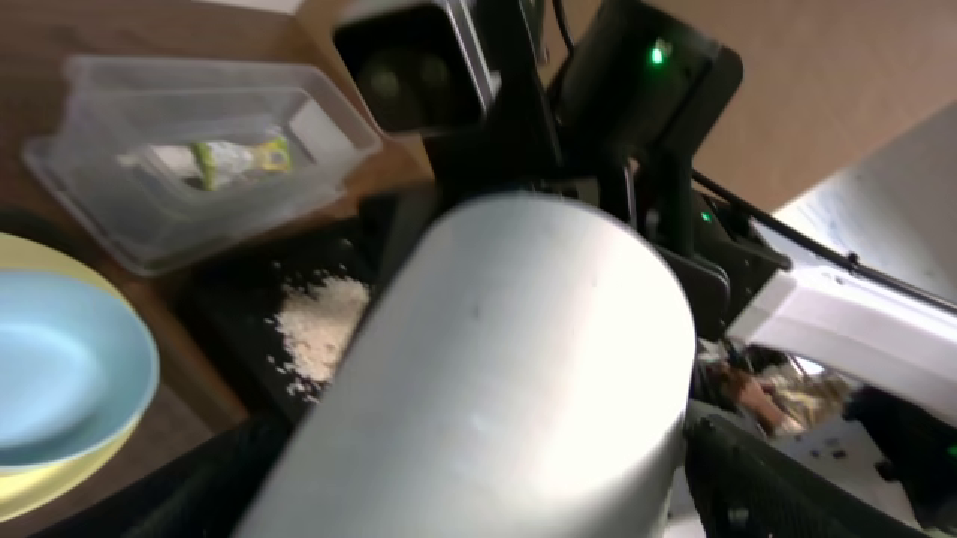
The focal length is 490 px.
* **fingertip move to the yellow plate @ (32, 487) (centimeters):** left 25.1, then down 15.6, then forward 11.6
* **end effector to the light-blue bowl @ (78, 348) axial (centimeters):** 19.5
* **lateral move to align with the light-blue bowl (centimeters):** left 27.1
